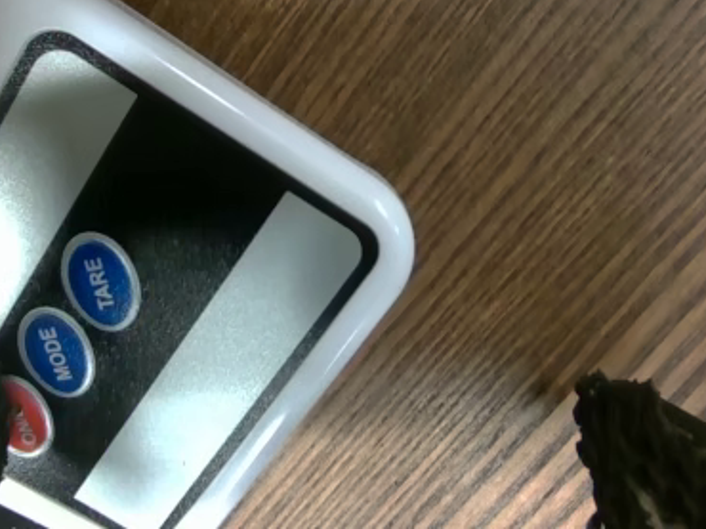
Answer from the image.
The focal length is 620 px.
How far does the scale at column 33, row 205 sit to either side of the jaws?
0.04 metres left
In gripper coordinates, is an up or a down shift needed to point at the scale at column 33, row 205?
up
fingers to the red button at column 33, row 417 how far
0.04 metres
